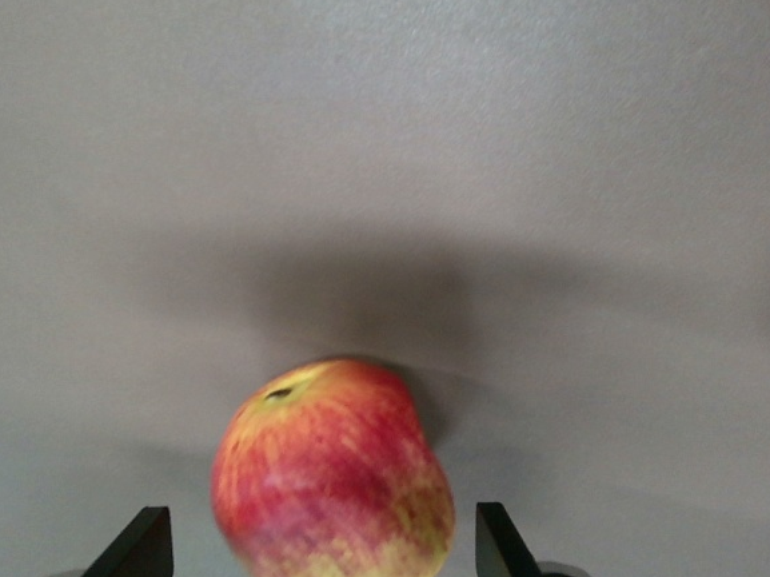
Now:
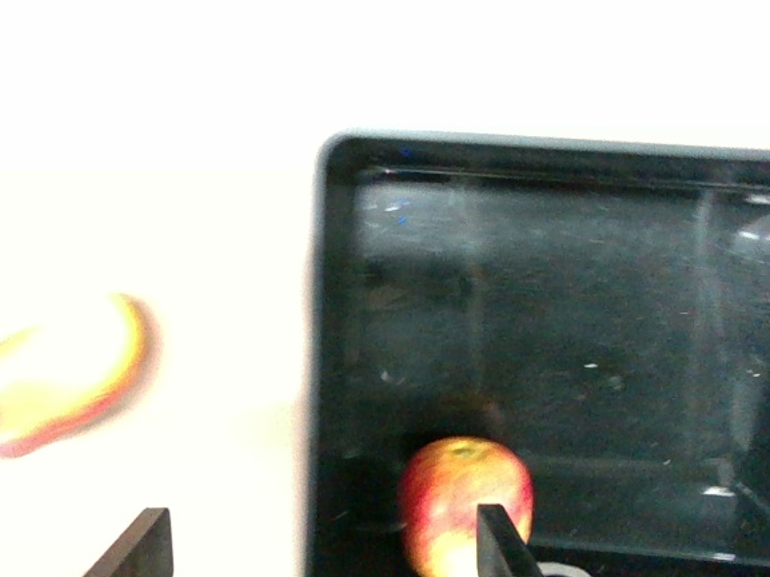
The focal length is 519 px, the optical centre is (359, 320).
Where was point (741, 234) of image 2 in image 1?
out of view
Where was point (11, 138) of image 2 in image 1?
out of view
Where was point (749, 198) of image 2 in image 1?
out of view
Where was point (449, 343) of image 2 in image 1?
out of view
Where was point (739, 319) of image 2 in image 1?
out of view
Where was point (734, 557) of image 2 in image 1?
out of view
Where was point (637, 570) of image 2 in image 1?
out of view
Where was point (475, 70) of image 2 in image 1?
out of view
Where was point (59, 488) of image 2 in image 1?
out of view
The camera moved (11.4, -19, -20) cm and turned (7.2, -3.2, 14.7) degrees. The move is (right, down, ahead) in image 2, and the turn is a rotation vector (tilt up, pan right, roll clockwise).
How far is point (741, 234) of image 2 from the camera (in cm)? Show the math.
In image 1: out of view, so can't triangulate
Depth ≈ 27.2 cm
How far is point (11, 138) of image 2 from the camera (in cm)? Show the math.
In image 1: out of view, so can't triangulate
Depth ≈ 29.5 cm
